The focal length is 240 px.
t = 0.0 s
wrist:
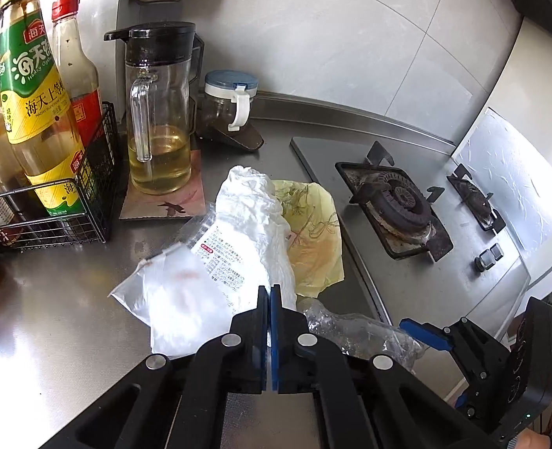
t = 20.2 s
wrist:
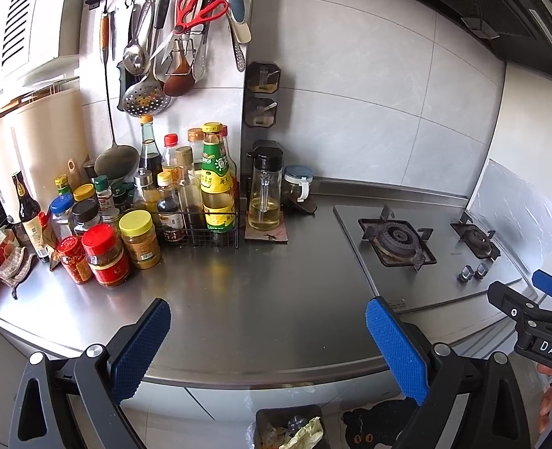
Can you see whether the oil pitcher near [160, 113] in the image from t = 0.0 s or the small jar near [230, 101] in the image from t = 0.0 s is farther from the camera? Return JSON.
{"value": "small jar"}
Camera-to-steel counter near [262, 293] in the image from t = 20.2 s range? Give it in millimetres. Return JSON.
{"value_mm": 446}
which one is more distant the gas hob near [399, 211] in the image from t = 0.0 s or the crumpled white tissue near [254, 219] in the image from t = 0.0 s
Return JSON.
{"value": "gas hob"}
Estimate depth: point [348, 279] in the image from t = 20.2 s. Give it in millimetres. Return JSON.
{"value_mm": 497}
